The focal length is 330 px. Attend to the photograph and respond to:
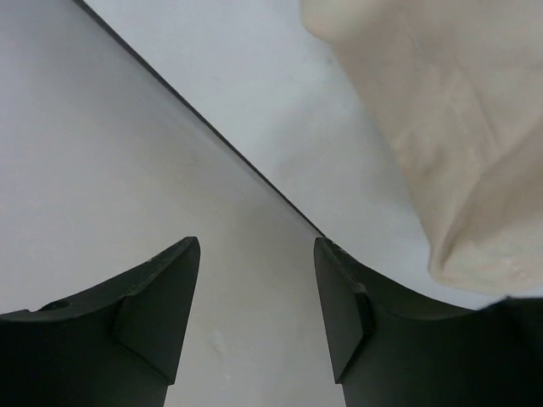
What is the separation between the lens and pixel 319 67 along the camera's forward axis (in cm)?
17.6

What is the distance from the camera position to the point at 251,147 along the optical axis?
24.4 centimetres

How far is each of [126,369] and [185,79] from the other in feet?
0.655

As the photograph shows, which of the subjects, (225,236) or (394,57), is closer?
(394,57)

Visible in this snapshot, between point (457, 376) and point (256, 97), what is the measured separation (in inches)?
7.65

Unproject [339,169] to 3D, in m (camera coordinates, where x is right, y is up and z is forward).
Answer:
(0.049, 0.026, 0.217)

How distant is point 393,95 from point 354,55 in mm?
28

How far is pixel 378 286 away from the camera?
86 millimetres

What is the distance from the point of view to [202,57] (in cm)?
21.0

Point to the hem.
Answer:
(475, 230)

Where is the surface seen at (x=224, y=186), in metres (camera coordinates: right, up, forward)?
(-0.037, 0.020, 0.300)

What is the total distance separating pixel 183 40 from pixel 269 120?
0.073 m

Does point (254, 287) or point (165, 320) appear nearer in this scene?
point (165, 320)

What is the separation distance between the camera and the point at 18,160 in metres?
0.224

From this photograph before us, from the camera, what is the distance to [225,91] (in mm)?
220

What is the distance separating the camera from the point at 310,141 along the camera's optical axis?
21.4cm

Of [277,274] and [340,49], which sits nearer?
[340,49]

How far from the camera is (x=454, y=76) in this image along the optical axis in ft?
0.480
